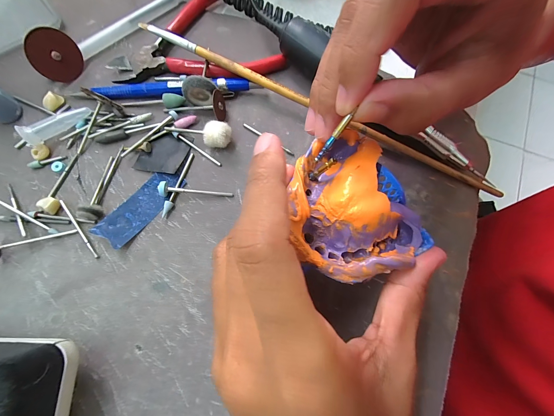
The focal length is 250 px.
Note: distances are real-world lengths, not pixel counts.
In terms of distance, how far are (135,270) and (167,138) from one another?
0.09 meters

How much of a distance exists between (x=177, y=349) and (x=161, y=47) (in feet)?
0.68

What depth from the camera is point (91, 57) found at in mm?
190

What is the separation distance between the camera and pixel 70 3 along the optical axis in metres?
0.21

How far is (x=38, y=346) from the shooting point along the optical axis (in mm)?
113

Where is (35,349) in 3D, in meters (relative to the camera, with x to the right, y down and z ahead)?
(-0.107, 0.063, 0.111)

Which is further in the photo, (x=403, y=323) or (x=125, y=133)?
(x=125, y=133)

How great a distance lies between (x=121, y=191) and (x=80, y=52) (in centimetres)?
11.1

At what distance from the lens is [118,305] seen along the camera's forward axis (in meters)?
0.15

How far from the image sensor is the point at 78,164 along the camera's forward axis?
170mm

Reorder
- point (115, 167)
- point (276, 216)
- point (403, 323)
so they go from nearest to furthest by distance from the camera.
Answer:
1. point (276, 216)
2. point (403, 323)
3. point (115, 167)

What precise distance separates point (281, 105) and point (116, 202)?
134mm

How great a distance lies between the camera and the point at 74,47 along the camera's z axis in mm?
179

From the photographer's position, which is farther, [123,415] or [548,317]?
[548,317]

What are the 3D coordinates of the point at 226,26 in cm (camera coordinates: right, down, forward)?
(-4.1, -14.7, 20.3)

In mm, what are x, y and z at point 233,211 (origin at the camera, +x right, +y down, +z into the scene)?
(-29, 2, 167)

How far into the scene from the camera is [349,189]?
0.374ft

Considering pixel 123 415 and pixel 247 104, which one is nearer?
pixel 123 415

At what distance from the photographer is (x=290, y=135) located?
0.18 m

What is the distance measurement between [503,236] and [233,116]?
0.31m

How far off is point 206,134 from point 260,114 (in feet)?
0.15

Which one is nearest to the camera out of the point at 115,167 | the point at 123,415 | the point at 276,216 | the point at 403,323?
the point at 276,216

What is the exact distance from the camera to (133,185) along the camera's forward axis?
168 millimetres
